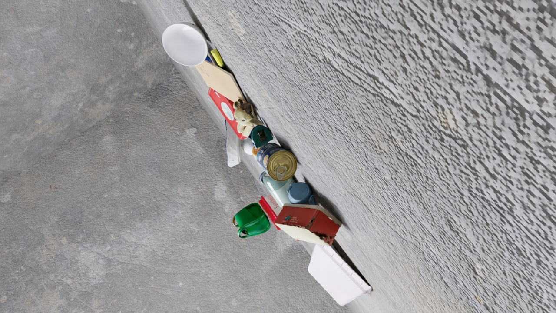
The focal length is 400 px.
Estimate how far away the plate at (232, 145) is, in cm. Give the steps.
Endpoints: (229, 124), (229, 167)
True size ≈ 14.8 cm
Size in pixels = 167 − 124 = 43 px
Distance from the camera = focal length × true size / size in pixels = 400 × 14.8 / 43 = 137.7 cm
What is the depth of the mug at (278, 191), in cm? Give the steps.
Endpoints: (260, 175), (293, 182)
True size ≈ 10.1 cm
Size in pixels = √((293 − 260)² + (182 − 175)²) = 34 px
Distance from the camera = focal length × true size / size in pixels = 400 × 10.1 / 34 = 118.8 cm
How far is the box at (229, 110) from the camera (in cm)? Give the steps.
Endpoints: (210, 88), (244, 139)
True size ≈ 18.6 cm
Size in pixels = √((244 − 210)² + (139 − 88)²) = 61 px
Distance from the camera = focal length × true size / size in pixels = 400 × 18.6 / 61 = 122.0 cm
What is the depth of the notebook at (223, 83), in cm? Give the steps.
Endpoints: (195, 68), (244, 99)
True size ≈ 16.0 cm
Size in pixels = √((244 − 195)² + (99 − 68)²) = 58 px
Distance from the camera = focal length × true size / size in pixels = 400 × 16.0 / 58 = 110.3 cm
